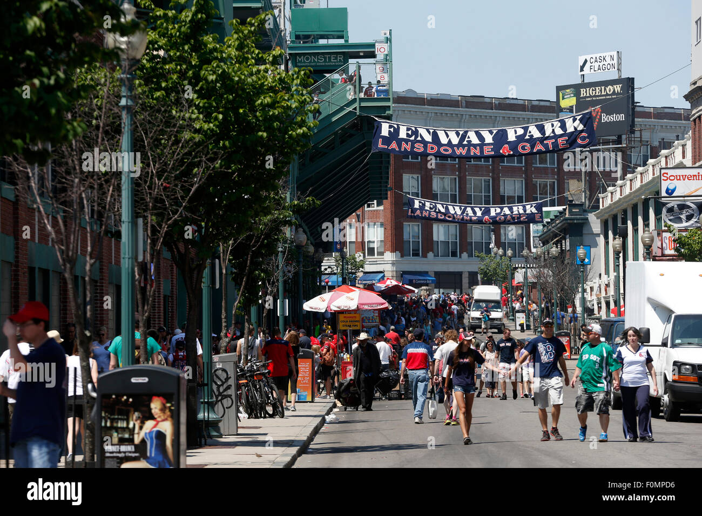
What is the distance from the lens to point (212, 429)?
51.2 ft

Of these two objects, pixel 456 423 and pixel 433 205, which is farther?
pixel 433 205

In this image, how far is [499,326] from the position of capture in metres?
61.5

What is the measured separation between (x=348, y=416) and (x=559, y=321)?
4005 cm

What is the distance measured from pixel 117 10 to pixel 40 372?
2.92 m

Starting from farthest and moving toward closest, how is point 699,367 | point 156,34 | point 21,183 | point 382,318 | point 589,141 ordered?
point 382,318 → point 589,141 → point 699,367 → point 156,34 → point 21,183

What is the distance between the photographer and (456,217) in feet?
124

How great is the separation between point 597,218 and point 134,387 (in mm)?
56605

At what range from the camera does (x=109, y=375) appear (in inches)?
328

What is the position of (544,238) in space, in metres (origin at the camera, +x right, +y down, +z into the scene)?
(15.78, -1.61, 78.31)

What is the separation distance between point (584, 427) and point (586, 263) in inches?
1670

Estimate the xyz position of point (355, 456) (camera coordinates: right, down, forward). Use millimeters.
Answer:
(67, 2901, 14008)

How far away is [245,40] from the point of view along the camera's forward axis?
51.3 feet

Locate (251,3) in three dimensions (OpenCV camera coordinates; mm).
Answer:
(-3513, -9025, 33969)

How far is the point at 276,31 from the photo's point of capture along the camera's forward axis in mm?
35906

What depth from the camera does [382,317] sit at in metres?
53.8

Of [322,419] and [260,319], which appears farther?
[260,319]

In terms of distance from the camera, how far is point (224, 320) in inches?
899

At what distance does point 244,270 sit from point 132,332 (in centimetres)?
1263

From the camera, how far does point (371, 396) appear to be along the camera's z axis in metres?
23.3

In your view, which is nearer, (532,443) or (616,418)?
(532,443)

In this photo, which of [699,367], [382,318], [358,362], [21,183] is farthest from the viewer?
[382,318]

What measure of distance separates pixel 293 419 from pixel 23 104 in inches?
527
